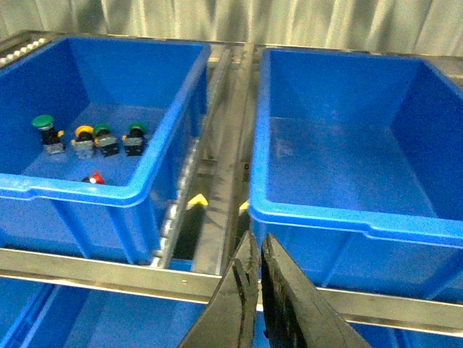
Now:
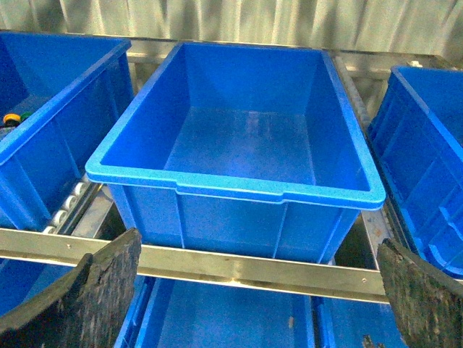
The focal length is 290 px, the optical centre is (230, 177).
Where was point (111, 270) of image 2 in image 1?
on the gripper
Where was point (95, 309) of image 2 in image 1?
on the gripper
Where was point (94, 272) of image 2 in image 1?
on the gripper
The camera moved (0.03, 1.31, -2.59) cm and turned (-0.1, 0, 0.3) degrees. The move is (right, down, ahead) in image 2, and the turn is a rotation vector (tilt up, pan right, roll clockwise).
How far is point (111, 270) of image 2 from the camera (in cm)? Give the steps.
In image 1: it moves with the camera, so can't triangulate
Depth ≈ 8.0 cm
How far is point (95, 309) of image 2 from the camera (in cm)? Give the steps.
In image 1: it moves with the camera, so can't triangulate
Depth ≈ 7.3 cm
